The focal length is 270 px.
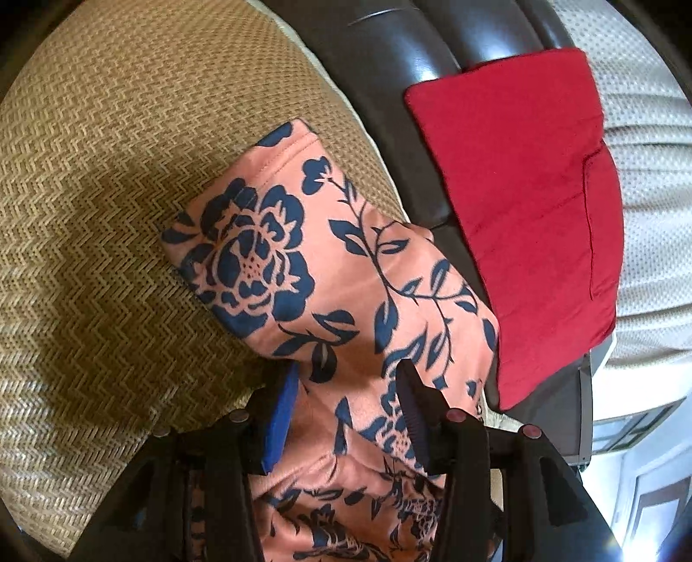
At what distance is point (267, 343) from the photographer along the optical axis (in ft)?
0.362

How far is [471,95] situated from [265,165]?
1.257 feet

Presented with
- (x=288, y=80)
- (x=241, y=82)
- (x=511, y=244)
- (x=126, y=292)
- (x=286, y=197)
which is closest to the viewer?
(x=126, y=292)

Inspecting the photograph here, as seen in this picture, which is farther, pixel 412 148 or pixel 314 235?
pixel 412 148

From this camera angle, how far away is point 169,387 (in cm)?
9.0

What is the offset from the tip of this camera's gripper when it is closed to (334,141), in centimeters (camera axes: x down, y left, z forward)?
(-18.4, 1.1, 9.6)

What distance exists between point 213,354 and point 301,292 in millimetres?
50

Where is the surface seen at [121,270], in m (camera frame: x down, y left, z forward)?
(-0.010, 0.091, 0.079)

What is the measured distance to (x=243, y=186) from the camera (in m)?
0.102

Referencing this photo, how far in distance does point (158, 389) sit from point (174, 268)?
53 millimetres

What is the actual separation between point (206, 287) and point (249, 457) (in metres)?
0.069

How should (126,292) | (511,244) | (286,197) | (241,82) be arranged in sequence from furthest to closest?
(511,244), (241,82), (286,197), (126,292)

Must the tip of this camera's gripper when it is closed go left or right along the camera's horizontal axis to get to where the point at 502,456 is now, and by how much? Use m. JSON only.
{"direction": "right", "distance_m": 0.046}

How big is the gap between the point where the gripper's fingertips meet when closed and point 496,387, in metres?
0.773

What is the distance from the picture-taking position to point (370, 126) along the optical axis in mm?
326

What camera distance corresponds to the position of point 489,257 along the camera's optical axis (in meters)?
0.445

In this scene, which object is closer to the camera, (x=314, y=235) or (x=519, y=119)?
(x=314, y=235)

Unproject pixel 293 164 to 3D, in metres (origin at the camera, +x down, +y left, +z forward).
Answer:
(-0.061, 0.025, 0.113)

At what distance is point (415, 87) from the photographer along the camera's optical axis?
0.284 metres

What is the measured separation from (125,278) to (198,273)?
1.33 inches

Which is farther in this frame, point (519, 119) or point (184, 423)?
point (519, 119)

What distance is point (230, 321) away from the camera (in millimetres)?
105

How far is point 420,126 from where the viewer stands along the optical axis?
1.056 ft

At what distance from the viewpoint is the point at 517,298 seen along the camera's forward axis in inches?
19.70

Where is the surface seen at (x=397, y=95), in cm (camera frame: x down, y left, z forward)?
(-28.3, -7.2, 29.4)

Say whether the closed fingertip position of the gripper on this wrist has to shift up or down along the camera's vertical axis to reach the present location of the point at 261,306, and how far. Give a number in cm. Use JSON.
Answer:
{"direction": "up", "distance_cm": 3.0}

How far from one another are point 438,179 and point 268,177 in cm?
34.7
